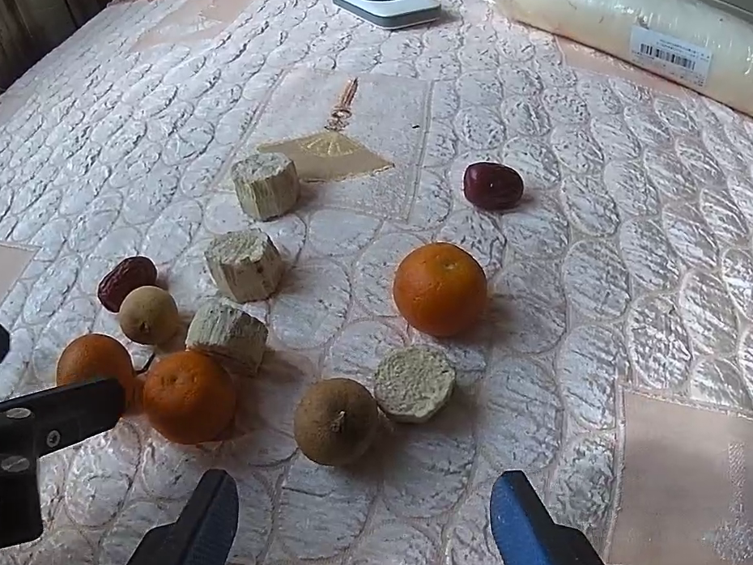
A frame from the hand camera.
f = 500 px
For reaching the round pale slice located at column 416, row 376, does the red date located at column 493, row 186 go up or down in the picture?
down

is a 0.5 inches opening between the fingers too small for the round pale slice?
Yes.

